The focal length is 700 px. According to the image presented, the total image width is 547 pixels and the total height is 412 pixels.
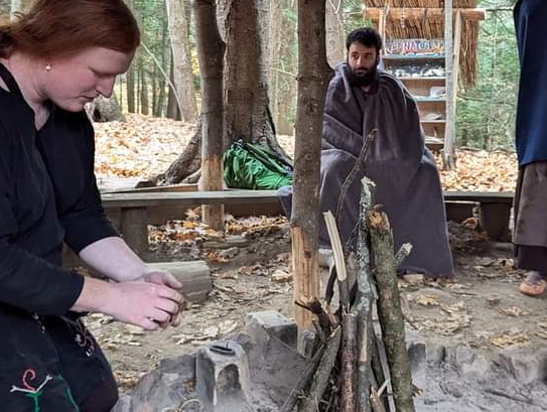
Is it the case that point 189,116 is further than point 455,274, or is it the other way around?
point 189,116

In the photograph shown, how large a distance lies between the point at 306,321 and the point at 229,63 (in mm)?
3589

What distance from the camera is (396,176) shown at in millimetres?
4749

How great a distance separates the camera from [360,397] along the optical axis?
70.2 inches

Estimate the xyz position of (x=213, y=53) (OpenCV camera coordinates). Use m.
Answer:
(-0.45, -1.14, 5.22)

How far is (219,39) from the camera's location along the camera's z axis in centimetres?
524

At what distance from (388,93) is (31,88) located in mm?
3127

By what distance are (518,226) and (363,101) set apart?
1.36m

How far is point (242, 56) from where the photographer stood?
5970mm

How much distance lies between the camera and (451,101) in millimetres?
9894

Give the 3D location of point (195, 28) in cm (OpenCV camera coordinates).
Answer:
(-58, -133, 523)

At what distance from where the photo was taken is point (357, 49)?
4743 millimetres

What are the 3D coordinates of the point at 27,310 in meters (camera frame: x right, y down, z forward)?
(-0.76, 0.32, 2.12)

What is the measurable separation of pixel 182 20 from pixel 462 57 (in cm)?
448

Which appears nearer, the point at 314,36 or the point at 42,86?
the point at 42,86

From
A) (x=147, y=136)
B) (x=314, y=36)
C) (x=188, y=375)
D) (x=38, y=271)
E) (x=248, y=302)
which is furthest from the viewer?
(x=147, y=136)

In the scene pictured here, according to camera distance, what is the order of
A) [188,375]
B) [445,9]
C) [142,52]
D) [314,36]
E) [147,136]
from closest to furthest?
1. [188,375]
2. [314,36]
3. [445,9]
4. [147,136]
5. [142,52]

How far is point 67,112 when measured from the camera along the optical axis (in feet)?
8.01

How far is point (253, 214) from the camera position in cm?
608

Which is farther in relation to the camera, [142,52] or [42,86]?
[142,52]

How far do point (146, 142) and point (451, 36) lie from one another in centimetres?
464

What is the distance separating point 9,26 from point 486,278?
361 cm

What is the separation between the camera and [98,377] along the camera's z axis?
256cm
